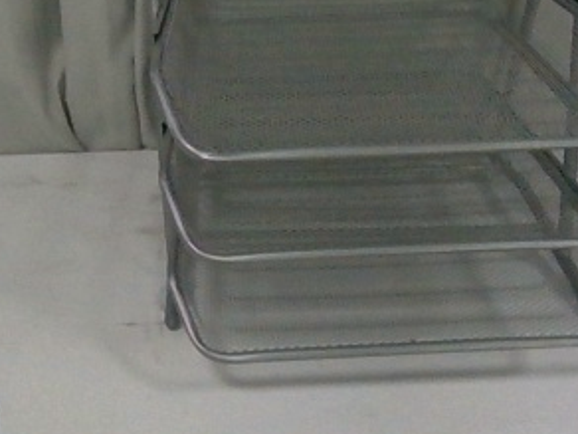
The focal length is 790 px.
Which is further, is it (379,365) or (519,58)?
(519,58)

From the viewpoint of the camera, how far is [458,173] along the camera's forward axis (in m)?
0.71

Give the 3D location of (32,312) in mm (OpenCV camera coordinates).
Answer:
(-180, 67, 541)

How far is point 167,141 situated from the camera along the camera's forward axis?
40.8 centimetres

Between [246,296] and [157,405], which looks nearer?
[157,405]

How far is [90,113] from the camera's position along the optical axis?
2.309 ft

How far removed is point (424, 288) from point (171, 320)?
182 millimetres

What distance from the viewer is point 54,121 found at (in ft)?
2.33

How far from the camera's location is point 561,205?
1.717 feet

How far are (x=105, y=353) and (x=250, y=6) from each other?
0.33 meters

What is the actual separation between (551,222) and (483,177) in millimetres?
126

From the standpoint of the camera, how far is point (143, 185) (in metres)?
0.70

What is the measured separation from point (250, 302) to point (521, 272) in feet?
0.66

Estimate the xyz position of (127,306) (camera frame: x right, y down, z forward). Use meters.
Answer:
(-0.114, 0.063, 0.549)

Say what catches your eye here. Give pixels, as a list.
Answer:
- rack [381,129]

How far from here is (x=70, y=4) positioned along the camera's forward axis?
64.2 centimetres

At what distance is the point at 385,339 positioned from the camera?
1.709 feet
